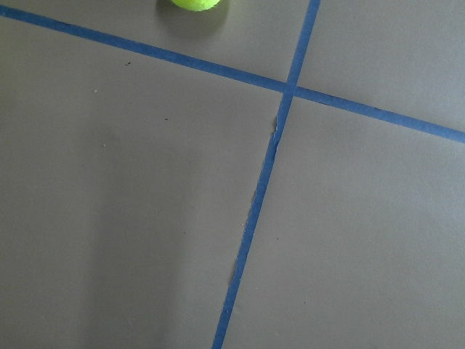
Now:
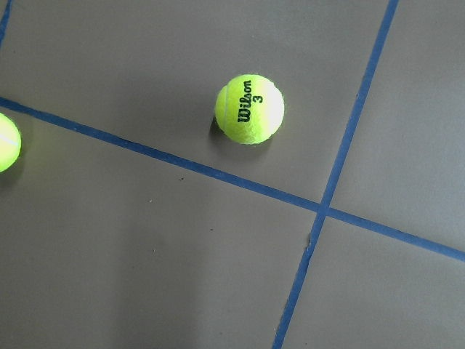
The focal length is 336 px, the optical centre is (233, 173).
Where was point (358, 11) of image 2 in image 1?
out of view
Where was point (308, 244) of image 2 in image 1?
[275, 129]
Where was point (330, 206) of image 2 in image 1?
[298, 84]
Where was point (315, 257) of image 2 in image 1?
[283, 143]
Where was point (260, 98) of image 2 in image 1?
out of view
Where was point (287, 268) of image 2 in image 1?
[253, 157]
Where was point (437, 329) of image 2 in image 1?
[422, 216]
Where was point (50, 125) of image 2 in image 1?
out of view
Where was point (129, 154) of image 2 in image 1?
[68, 39]
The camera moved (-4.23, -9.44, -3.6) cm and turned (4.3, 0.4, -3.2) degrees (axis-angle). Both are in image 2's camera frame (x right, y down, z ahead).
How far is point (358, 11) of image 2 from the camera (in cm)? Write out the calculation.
Same point in image 1: out of view, so can't triangulate
Depth: about 37.0 cm
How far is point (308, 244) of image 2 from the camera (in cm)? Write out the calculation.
Same point in image 1: (275, 129)
Lens distortion: small
Without the rotation = (275, 129) rotated by (-4.3, -0.4, 3.2) degrees = (274, 157)
Disparity in y = 157 - 244 = -87 px
Pixels from centre = 157 - 173 = -16 px
Depth = (focal length * move down - pixels from centre * move ahead) / disparity = (336 * (-9.44) - (-16) * (-3.6)) / (-87) = (-3171.84 - 57.6) / (-87) = -3229.44 / (-87) = 37.1 cm
